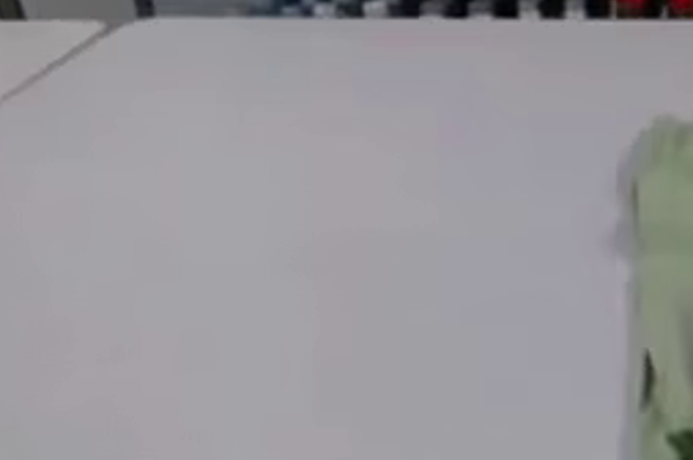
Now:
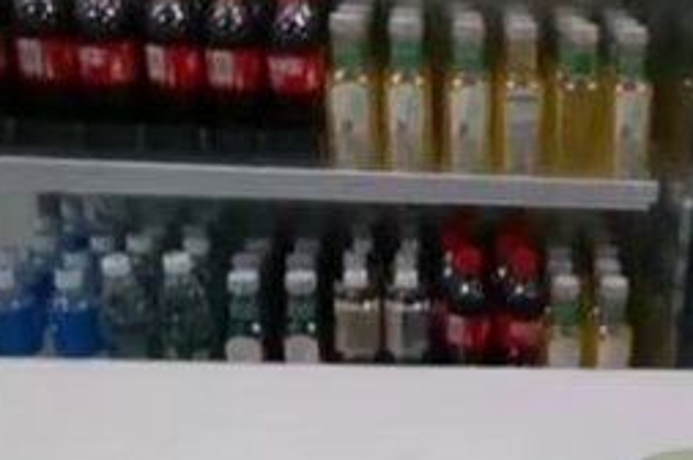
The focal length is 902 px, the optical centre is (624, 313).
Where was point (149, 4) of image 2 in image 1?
out of view
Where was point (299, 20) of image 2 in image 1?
out of view
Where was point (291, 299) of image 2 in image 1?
hidden
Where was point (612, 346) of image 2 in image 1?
out of view
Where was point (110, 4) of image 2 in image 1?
out of view
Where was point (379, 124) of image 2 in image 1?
out of view
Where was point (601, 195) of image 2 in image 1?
out of view
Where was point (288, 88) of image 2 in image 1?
out of view
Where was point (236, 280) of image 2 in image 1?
hidden
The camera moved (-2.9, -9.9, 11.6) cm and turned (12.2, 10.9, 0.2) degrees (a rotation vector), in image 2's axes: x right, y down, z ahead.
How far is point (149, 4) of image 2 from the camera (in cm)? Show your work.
Match in image 1: out of view, so can't triangulate
Depth ~ 106.0 cm
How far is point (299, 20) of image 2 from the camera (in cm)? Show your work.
Match in image 1: out of view, so can't triangulate
Depth ~ 109.5 cm
